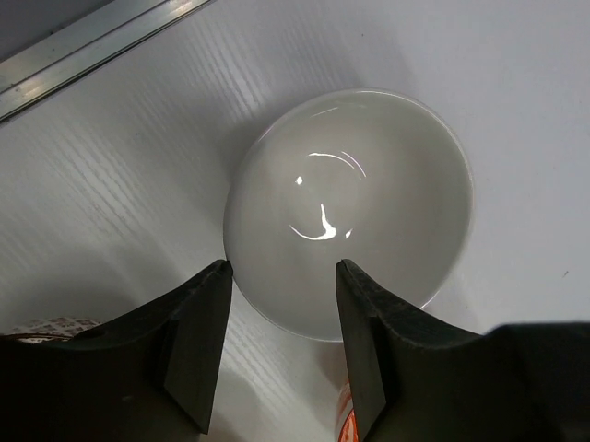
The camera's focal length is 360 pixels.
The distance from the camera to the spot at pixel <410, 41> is 19.9 cm.
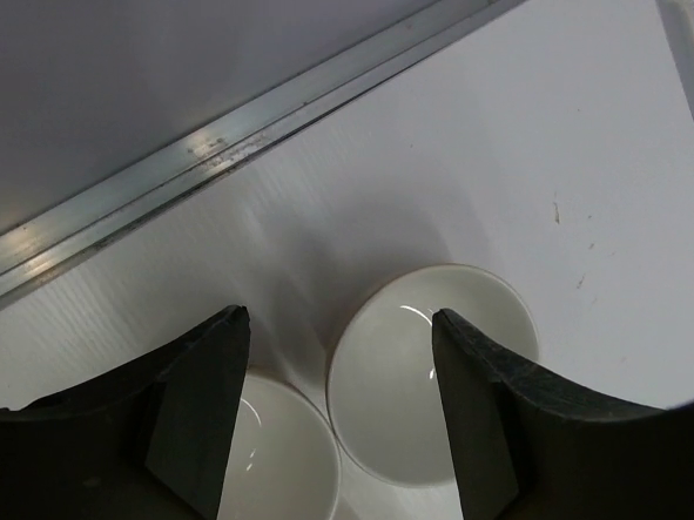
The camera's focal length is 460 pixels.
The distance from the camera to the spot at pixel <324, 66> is 24.9 cm.
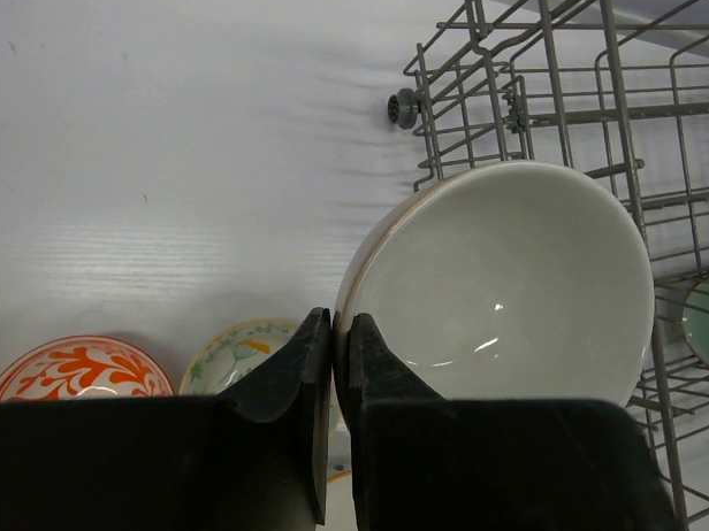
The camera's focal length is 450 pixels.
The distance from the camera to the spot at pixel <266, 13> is 39.5 cm.
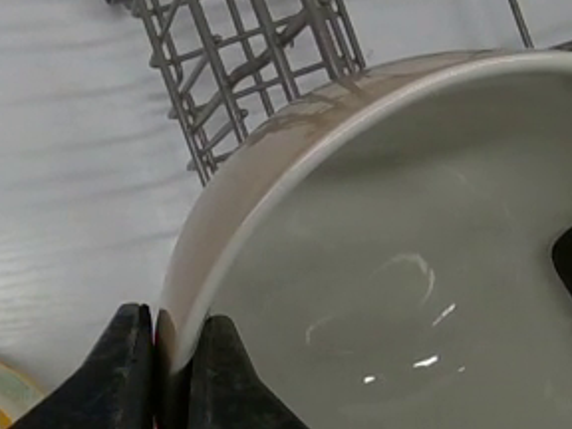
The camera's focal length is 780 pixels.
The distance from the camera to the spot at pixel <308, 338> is 17.7 cm.
